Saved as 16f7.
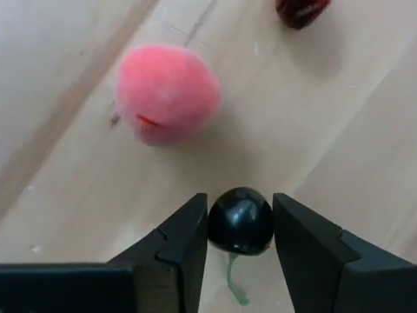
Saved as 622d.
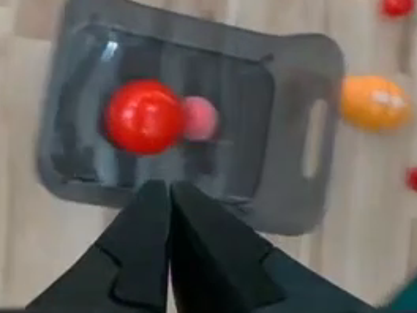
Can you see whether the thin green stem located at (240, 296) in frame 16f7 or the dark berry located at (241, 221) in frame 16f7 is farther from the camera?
the thin green stem
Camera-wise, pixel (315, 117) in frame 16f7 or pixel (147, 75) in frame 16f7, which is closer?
pixel (147, 75) in frame 16f7
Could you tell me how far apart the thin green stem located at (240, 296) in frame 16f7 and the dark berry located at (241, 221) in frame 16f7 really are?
roughly 47 mm
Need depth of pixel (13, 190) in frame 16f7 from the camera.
roughly 108 mm
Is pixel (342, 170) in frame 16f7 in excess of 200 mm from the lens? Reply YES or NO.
NO
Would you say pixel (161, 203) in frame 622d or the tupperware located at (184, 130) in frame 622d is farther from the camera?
the tupperware located at (184, 130) in frame 622d
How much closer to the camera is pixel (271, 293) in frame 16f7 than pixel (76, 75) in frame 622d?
260 mm
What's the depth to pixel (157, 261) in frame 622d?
roughly 71 mm
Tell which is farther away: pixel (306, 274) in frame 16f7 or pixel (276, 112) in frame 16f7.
pixel (276, 112) in frame 16f7
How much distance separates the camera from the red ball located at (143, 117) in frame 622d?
roughly 358 mm
